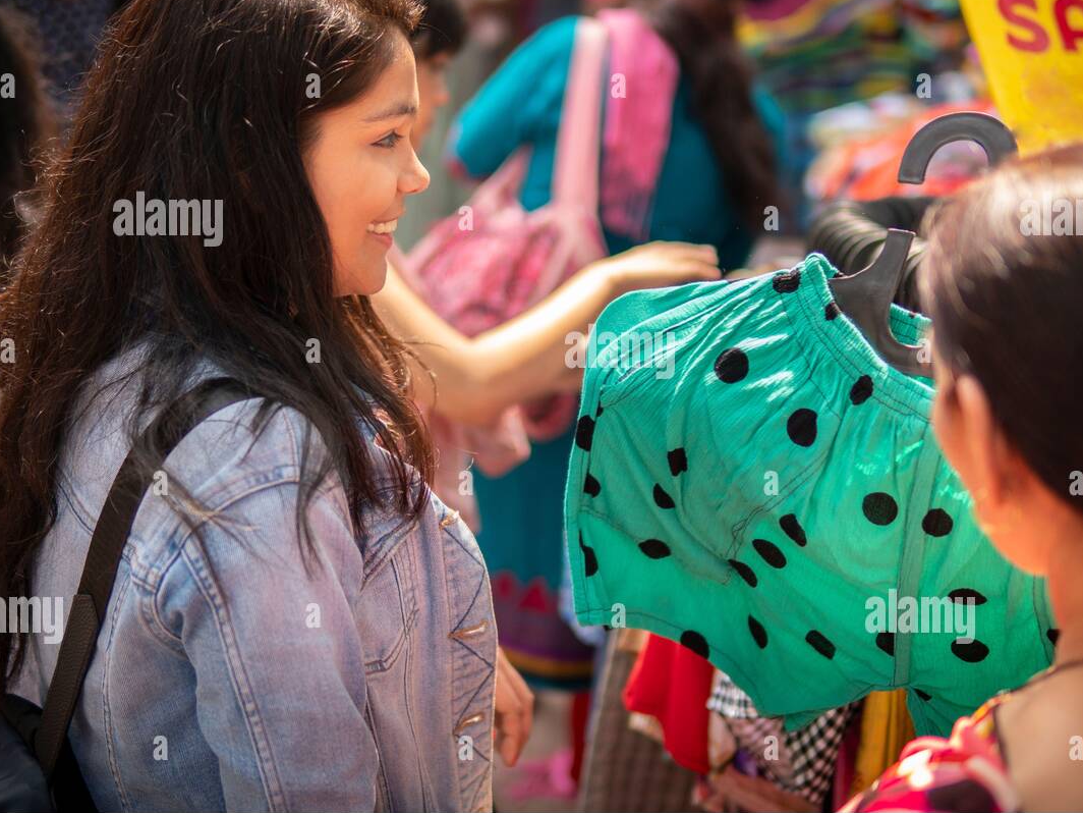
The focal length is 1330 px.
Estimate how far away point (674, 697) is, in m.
1.840
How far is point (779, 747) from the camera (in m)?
1.736
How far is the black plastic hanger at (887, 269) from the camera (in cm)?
132.9
